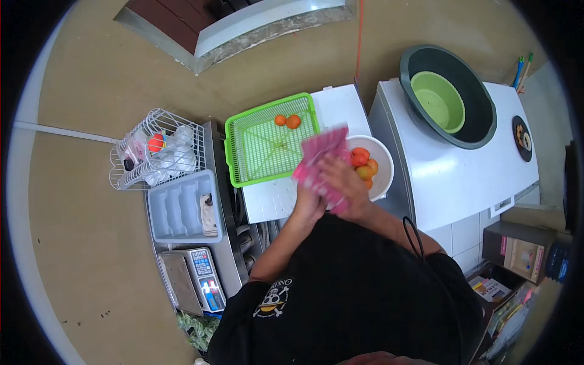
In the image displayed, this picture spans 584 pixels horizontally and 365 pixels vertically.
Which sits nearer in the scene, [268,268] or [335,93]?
[268,268]

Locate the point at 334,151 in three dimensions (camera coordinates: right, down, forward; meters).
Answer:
(0.080, -0.069, 0.338)

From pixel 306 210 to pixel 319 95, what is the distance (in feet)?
1.661

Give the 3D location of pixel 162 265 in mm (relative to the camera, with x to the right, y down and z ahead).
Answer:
(-637, 382, 707)

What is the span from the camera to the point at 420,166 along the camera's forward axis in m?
0.509

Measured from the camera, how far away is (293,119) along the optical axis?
626 millimetres

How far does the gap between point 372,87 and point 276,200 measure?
0.647 m

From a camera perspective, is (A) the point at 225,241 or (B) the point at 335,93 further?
(A) the point at 225,241

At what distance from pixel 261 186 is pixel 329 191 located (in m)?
0.438

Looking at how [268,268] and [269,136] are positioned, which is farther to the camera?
[269,136]

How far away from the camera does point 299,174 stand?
31.4 centimetres

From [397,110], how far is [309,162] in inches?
18.46

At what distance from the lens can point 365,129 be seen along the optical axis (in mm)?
599

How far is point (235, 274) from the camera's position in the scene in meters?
0.729

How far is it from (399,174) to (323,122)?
0.361m

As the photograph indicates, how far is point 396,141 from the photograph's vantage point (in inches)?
23.09

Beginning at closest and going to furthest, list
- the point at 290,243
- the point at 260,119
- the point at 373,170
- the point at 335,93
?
the point at 290,243 → the point at 373,170 → the point at 335,93 → the point at 260,119

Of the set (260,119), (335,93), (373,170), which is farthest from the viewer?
(260,119)

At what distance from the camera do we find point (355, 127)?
61.5cm

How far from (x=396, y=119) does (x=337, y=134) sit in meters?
0.400

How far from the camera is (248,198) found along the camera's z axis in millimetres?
719

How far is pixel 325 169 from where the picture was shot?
0.999 ft

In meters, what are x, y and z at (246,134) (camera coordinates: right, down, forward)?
(-0.181, -0.219, 0.720)
